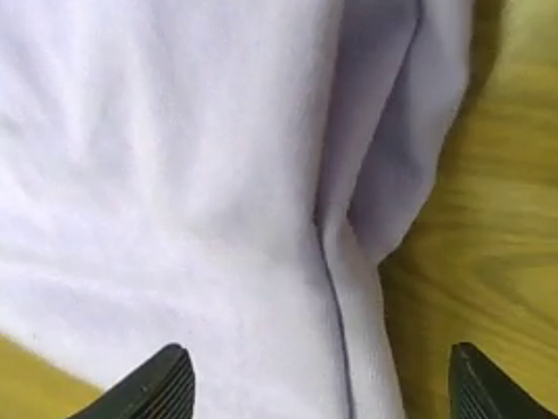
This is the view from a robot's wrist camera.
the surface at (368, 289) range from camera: 17.8cm.
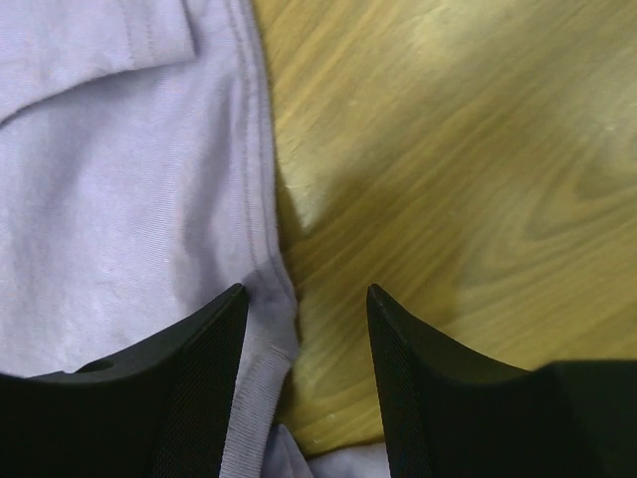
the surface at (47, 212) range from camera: 14.0cm.
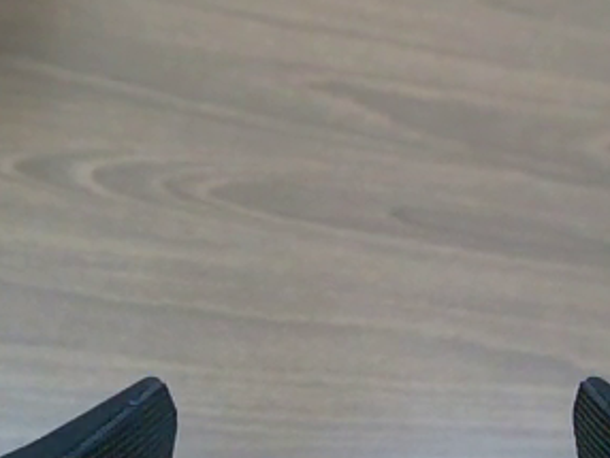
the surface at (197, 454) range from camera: 37.5cm.
